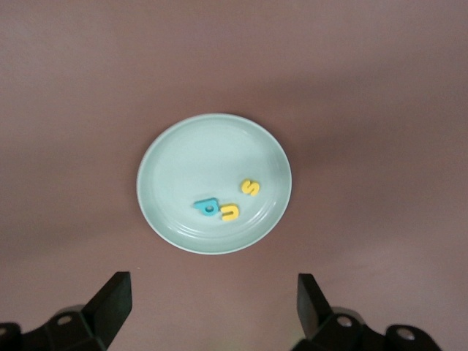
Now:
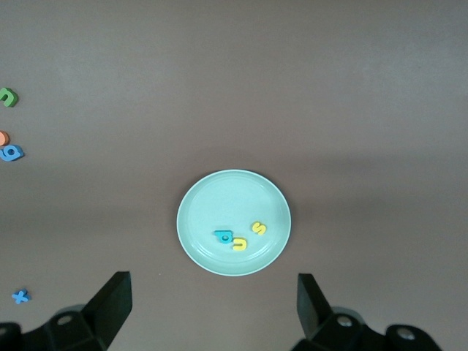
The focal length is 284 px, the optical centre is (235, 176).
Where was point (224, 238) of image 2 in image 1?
[208, 209]
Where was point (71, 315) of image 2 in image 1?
on the gripper
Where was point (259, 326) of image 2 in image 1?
[271, 298]
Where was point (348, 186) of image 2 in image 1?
[357, 110]
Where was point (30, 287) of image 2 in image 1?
out of view
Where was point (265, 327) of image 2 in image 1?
[279, 298]
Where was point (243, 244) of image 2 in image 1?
[234, 211]
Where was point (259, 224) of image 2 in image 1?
[250, 181]
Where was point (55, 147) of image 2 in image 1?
out of view
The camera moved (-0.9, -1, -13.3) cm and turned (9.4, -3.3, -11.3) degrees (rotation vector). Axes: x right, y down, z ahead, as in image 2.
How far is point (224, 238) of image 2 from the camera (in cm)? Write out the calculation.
In image 1: (208, 209)
Lens distortion: small
Without the rotation = (208, 209) rotated by (-9.4, 3.3, 11.3) degrees = (213, 252)
Parallax in y = 252 - 238 = 14 px
Pixels from centre = 252 - 176 = 76 px
Depth = (focal length · move down - pixels from centre · move ahead) / parallax = (284 · (-1) - 76 · (-13.3)) / 14 = (-284 - (-1010.8)) / 14 = 726.8 / 14 = 51.9 cm
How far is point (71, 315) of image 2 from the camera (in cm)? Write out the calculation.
In image 1: it moves with the camera, so can't triangulate
Depth ≈ 10.9 cm
